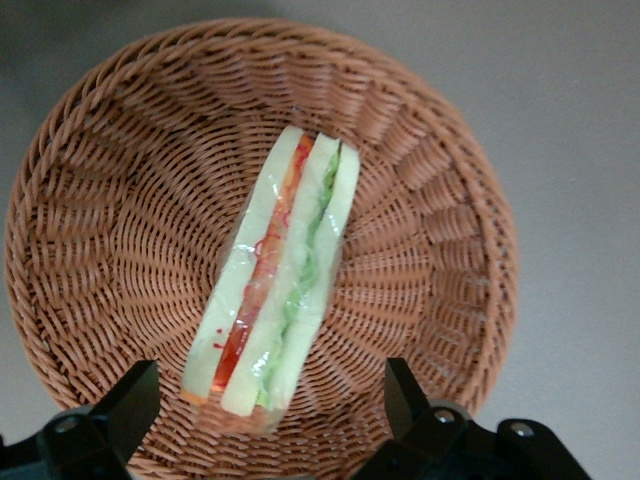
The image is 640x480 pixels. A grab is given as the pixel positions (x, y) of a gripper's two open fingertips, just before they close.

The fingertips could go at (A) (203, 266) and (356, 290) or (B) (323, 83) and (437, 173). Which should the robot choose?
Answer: A

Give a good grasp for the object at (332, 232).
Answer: [[218, 245], [350, 297]]

